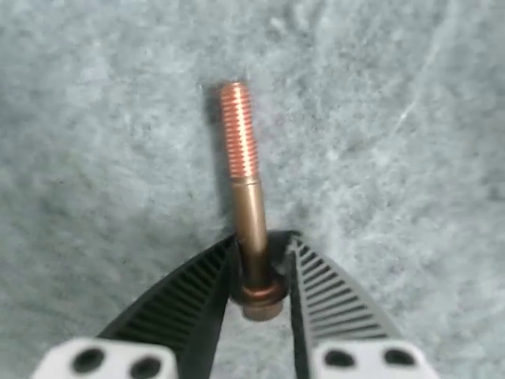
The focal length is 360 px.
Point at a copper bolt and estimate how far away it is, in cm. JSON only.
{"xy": [262, 291], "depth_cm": 10.6}
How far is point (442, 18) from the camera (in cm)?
8.3
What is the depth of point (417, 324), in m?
0.114
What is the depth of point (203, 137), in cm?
9.8
